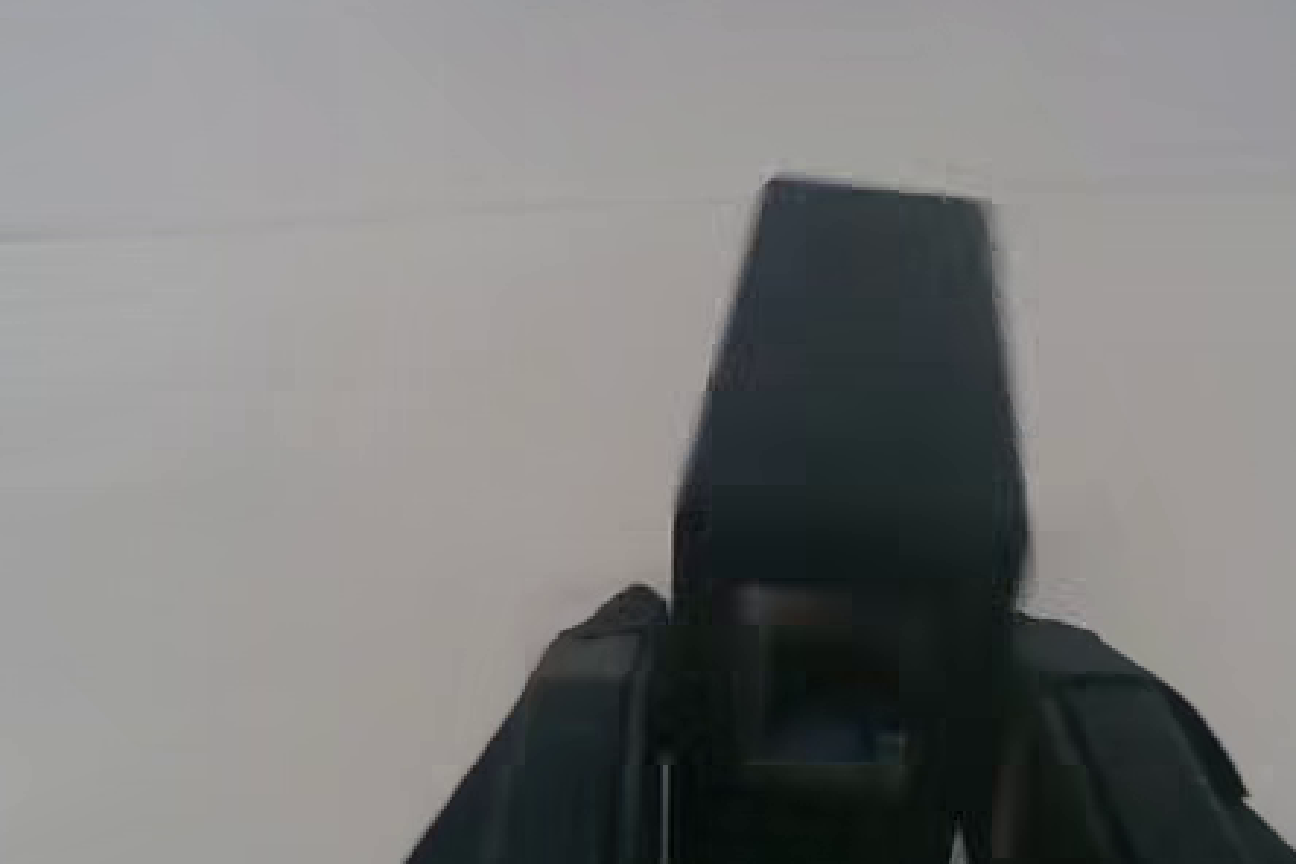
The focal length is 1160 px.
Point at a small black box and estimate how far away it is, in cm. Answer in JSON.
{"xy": [850, 500], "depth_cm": 7.6}
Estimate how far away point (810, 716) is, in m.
0.08
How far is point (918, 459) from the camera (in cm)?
7.9
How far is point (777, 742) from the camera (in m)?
0.08
